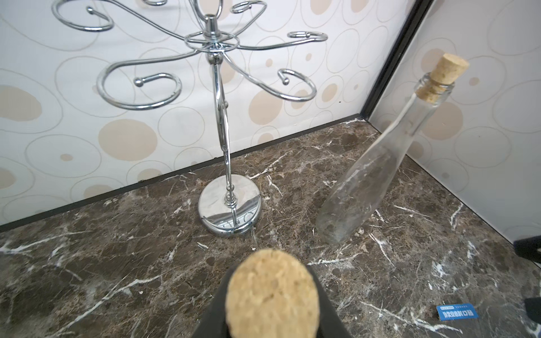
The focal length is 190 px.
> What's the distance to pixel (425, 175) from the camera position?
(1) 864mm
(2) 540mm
2
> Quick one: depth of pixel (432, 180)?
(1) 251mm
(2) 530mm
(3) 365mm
2
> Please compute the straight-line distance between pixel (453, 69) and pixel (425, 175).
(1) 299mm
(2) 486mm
2
